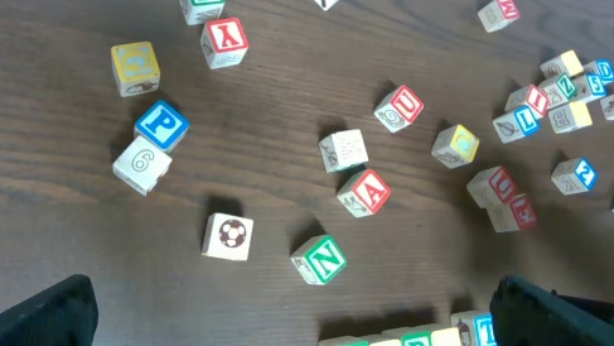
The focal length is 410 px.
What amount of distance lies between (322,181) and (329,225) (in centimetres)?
4.0

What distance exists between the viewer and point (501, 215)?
0.435 m

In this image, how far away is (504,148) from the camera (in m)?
0.483

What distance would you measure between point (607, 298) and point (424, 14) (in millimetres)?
393

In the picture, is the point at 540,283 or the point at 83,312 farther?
the point at 540,283

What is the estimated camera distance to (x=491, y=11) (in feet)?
1.660

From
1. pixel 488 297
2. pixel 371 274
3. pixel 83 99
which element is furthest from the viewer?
pixel 488 297

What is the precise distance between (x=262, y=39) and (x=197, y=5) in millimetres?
73

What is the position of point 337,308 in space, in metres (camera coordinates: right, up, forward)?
(0.025, -0.116, 0.357)

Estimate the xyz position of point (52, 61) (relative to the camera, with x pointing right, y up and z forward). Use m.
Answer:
(-0.200, 0.087, 0.308)

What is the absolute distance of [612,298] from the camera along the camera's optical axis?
0.495 meters

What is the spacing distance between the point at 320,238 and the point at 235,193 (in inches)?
3.15

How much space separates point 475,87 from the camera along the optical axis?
19.18 inches

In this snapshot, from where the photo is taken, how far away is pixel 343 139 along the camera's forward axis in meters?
0.362

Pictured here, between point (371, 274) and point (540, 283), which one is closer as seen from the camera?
point (371, 274)

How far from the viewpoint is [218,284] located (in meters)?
0.322

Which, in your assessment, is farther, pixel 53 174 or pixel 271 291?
pixel 271 291

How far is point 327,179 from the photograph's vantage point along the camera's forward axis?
38.1cm

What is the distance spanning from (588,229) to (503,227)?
14.9cm

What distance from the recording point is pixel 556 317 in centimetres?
7.3

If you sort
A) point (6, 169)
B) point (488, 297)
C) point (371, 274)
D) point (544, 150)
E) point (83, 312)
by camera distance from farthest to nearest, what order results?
point (544, 150), point (488, 297), point (371, 274), point (6, 169), point (83, 312)

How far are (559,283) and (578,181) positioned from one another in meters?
0.117

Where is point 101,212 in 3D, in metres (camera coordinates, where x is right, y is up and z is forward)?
(-0.153, -0.030, 0.300)
